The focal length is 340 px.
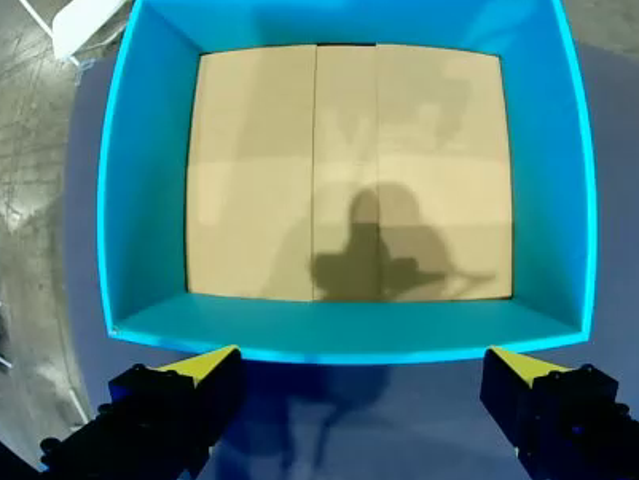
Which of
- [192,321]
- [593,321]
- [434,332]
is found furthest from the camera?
[593,321]

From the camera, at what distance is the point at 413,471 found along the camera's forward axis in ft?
1.13

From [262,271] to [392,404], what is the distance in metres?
0.21

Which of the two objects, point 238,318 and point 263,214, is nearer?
point 238,318

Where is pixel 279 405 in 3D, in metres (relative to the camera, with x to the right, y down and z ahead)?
(-0.051, 0.192, 0.359)

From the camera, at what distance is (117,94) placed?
223mm

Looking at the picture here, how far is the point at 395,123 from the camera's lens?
1.067 ft

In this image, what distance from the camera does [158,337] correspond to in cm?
22.2

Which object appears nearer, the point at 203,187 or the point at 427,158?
the point at 427,158

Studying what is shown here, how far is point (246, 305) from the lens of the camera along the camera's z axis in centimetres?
32.1

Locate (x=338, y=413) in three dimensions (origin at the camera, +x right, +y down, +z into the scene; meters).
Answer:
(0.017, 0.199, 0.351)

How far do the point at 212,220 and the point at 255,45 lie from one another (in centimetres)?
20.3

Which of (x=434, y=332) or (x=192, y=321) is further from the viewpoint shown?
(x=192, y=321)

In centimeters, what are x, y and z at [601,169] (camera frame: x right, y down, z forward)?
(34.1, -8.4, 29.9)

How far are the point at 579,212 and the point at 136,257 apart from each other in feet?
1.18

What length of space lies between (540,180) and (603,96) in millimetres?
219

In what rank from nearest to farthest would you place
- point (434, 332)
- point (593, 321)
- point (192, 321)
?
point (434, 332), point (192, 321), point (593, 321)

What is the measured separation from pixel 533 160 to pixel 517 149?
35 millimetres

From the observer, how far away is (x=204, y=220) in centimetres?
35.3

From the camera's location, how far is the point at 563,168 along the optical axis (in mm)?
210

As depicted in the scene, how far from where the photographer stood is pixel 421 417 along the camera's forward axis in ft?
1.11

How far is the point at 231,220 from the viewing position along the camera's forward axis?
1.146 ft

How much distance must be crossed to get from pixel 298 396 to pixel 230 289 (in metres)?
0.14
